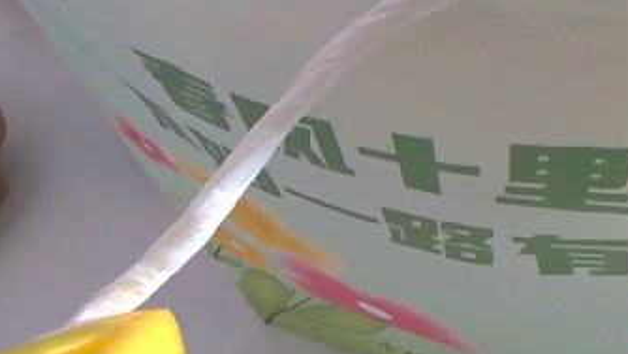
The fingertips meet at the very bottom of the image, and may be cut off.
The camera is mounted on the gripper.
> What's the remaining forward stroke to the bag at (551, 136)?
2.6 centimeters
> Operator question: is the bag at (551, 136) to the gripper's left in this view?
no
